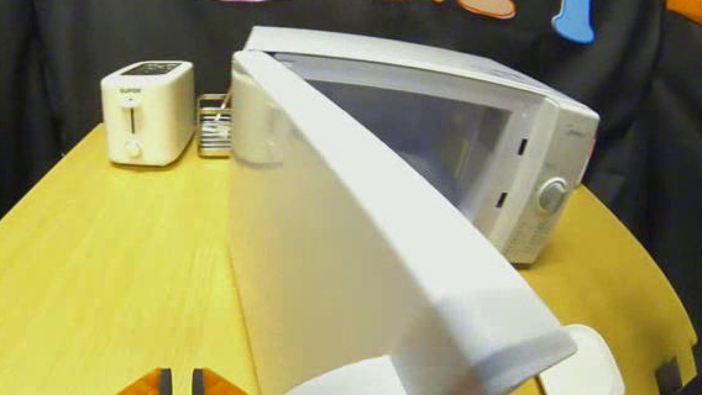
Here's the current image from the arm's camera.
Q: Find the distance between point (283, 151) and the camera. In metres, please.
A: 0.209 metres.
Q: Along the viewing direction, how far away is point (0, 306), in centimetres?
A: 24.9 centimetres.
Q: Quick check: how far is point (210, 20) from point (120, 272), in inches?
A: 22.7 inches.
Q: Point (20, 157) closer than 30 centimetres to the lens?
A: No.
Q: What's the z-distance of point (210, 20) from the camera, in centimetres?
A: 66.2 centimetres.
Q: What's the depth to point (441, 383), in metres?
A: 0.096 metres.
